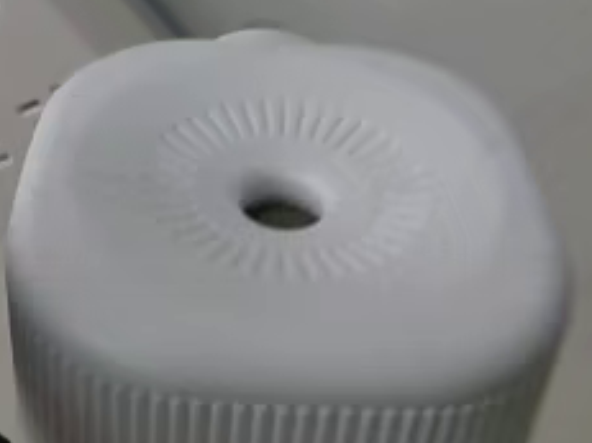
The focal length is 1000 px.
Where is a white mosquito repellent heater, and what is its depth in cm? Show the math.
Position in the image: (290, 277)
Edges: (14, 332), (559, 332)
Size in pixels = 559 − 14 = 545 px
Actual size ≈ 4.7 cm
Distance = focal length × actual size / size in pixels = 1000 × 4.7 / 545 = 8.6 cm
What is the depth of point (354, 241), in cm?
9.1
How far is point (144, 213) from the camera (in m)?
0.094
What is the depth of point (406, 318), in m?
0.083
